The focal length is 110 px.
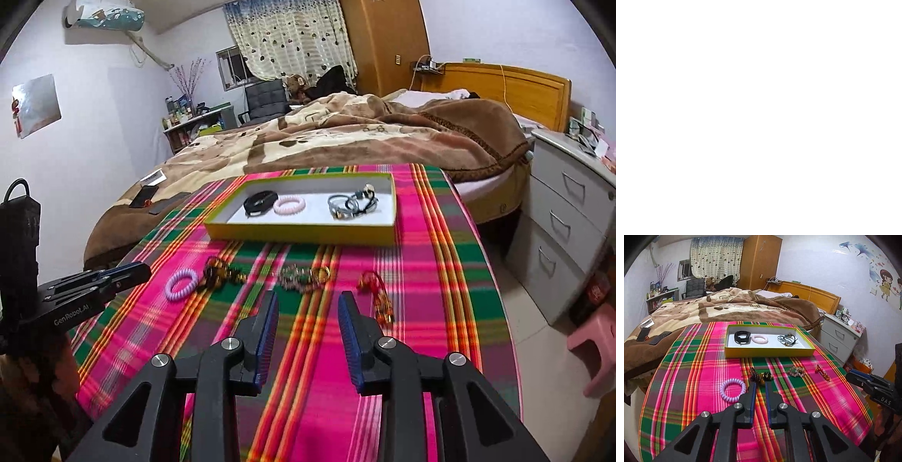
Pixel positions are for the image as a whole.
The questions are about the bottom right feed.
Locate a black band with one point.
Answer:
[742,337]

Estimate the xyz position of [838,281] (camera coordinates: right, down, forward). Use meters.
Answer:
(0.999, -0.973, 0.845)

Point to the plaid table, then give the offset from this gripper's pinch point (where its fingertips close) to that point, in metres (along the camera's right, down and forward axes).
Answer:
[693, 374], offset (-0.157, 0.007, 0.078)

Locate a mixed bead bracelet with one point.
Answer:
(796, 371)

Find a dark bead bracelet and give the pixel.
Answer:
[761, 375]

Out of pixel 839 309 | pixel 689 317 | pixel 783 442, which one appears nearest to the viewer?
pixel 783 442

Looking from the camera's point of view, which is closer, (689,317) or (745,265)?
(689,317)

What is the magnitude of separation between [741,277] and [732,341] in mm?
2407

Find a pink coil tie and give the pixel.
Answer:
(759, 339)

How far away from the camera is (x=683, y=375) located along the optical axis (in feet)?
0.657

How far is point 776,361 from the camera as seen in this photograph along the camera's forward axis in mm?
293

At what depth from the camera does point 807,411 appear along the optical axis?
18.4cm

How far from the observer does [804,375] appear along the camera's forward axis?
26.3 centimetres

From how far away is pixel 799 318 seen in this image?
85.9cm

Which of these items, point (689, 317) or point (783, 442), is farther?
point (689, 317)

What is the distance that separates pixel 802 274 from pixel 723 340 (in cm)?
178.7

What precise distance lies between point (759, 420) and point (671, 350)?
0.332 metres

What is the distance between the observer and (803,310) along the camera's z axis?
3.010 ft

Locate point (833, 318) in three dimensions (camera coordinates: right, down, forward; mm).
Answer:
(658, -347, 774)

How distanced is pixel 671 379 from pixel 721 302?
105.6 cm

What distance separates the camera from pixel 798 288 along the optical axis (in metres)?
1.365

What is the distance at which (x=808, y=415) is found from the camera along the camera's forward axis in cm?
6.5

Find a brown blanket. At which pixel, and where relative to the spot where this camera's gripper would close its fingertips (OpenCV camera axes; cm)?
(728, 310), offset (-26.1, -40.0, 62.4)
